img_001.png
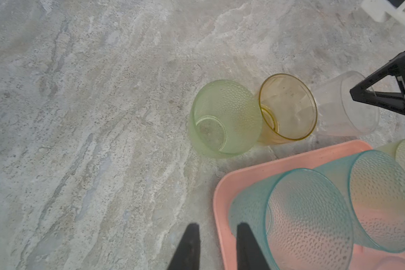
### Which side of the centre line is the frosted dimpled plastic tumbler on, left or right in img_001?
Right

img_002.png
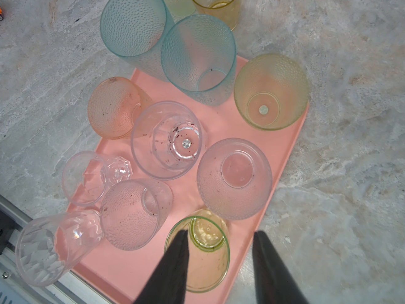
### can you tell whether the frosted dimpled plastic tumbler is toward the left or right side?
Left

